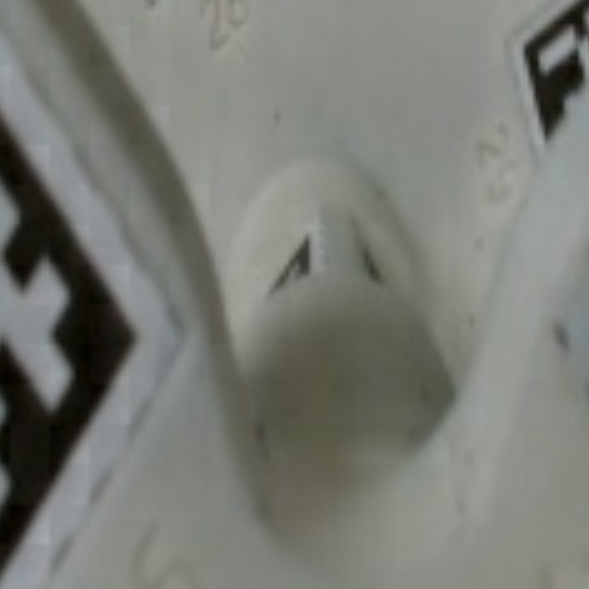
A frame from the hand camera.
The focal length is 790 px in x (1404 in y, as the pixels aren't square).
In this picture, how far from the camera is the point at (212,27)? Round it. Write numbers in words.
Sixteen centimetres
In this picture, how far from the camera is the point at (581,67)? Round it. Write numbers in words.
Sixteen centimetres
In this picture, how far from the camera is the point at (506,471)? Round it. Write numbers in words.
Six centimetres
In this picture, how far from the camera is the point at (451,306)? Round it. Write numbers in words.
Seventeen centimetres
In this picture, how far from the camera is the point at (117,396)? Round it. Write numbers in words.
Six centimetres
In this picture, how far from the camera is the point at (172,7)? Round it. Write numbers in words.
Sixteen centimetres
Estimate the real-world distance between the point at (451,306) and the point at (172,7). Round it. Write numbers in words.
Seven centimetres
